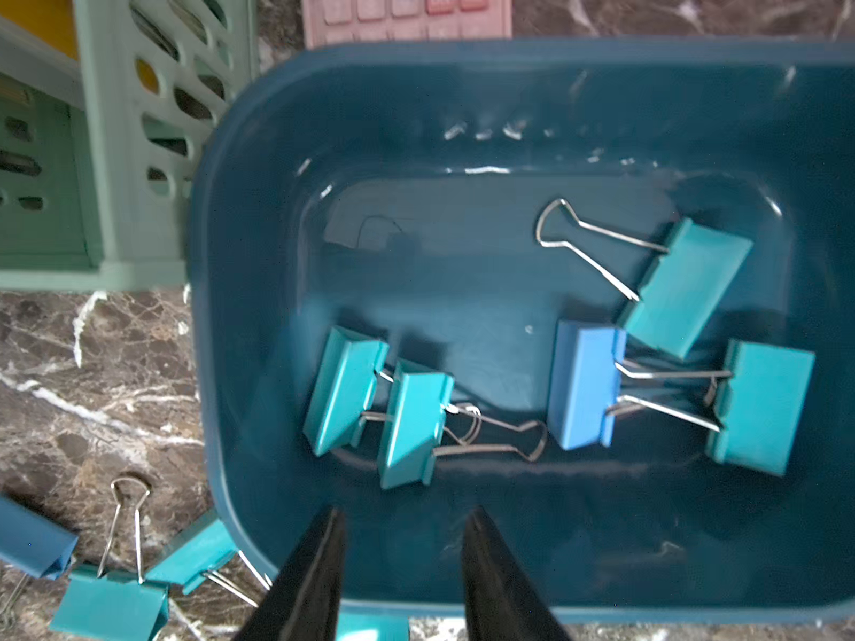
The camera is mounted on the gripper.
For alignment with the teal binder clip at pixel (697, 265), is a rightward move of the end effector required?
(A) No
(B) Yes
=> B
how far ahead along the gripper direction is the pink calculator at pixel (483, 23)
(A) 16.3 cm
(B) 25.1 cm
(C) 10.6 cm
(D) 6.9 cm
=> C
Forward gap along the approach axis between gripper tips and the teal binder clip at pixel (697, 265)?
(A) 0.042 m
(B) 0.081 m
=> B
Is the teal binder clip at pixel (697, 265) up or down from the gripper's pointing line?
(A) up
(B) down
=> A
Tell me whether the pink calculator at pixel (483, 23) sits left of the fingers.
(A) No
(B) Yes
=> A
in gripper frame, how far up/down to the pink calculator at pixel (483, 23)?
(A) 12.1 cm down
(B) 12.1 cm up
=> B
